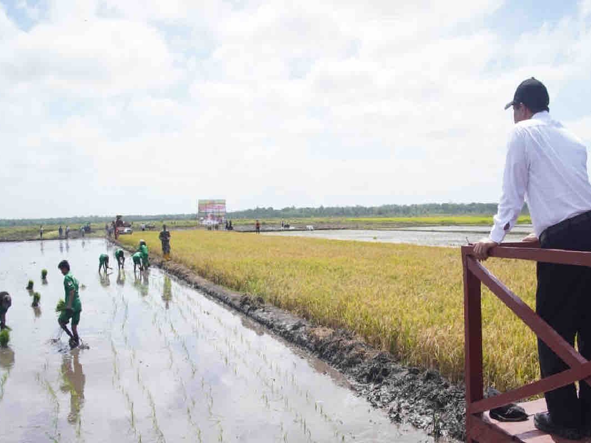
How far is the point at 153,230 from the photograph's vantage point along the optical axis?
179 feet

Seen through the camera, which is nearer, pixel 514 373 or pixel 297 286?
pixel 514 373

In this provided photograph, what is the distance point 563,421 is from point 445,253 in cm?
1539

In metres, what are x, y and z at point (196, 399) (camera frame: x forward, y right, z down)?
(4.84, -1.03, 1.87)

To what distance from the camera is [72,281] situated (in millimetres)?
6893

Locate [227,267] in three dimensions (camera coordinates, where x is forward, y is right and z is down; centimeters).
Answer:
(1315, -194, 133)

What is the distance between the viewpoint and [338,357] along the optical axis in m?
5.89

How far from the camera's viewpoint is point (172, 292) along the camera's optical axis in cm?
1176

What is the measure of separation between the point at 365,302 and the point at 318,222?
72.3 m

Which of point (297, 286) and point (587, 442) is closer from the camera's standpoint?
point (587, 442)

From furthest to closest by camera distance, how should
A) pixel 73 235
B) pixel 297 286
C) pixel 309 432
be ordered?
pixel 73 235 → pixel 297 286 → pixel 309 432

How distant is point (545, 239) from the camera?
222cm

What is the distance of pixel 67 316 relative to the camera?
6859 mm

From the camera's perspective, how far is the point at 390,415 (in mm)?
4436

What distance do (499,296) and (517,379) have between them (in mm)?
2354

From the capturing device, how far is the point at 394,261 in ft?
45.6

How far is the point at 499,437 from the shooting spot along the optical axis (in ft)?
7.43

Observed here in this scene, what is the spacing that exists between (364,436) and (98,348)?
4.55 m

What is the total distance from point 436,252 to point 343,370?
1277cm

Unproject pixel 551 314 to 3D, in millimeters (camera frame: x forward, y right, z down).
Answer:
(2163, 1226, 447)

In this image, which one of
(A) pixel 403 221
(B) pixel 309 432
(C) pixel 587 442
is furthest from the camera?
(A) pixel 403 221

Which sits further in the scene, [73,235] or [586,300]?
[73,235]

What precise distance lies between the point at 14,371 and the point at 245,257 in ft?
32.1
